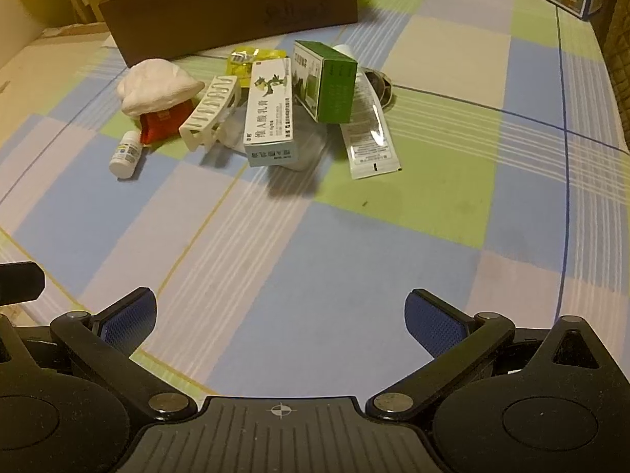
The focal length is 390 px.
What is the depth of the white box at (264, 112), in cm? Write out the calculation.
Actual size ~ 3.8 cm
Opposite edges: (246, 114), (291, 110)
Size in the image = sqrt((291 - 246)**2 + (114 - 110)**2) = 45 px
Depth = focal length * actual size / size in the image = 390 * 3.8 / 45 = 32.9 cm
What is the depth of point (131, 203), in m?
0.358
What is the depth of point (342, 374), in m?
0.235
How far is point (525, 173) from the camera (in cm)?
30.1
